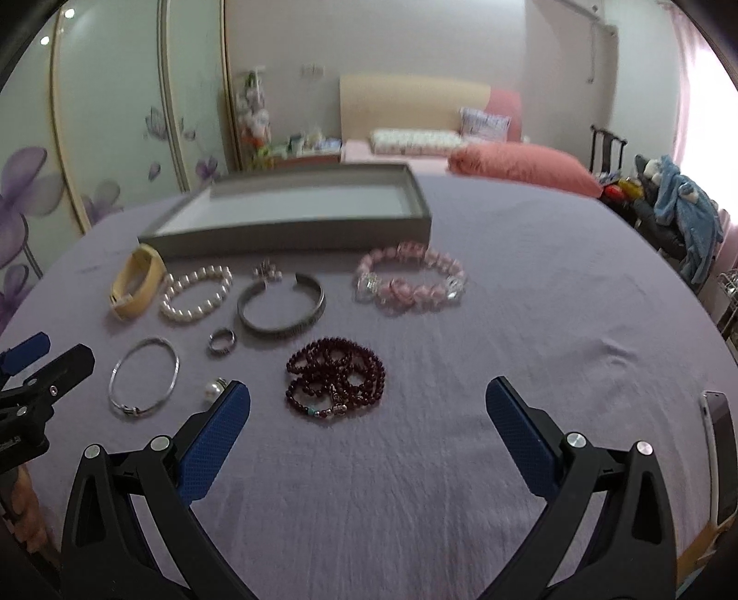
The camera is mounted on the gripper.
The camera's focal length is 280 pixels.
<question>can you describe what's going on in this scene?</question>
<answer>a robot gripper is held over a table with a pale purple cloth, where several bits of jewelry are laid out in front of a shallow tray. there's a phone at the table's right edge. behind the table you can see a bed with pillows, a pink curtain and a pile of clothes.</answer>
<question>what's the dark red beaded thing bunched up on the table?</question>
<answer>it's a piece of beaded jewelry, made of lots of small dark red beads.</answer>
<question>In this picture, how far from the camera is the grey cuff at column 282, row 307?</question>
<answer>0.206 m</answer>
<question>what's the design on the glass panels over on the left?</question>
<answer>they have purple flowers on them.</answer>
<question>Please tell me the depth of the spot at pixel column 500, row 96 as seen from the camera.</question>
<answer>1.674 m</answer>
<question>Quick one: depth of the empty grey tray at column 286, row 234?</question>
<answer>0.246 m</answer>
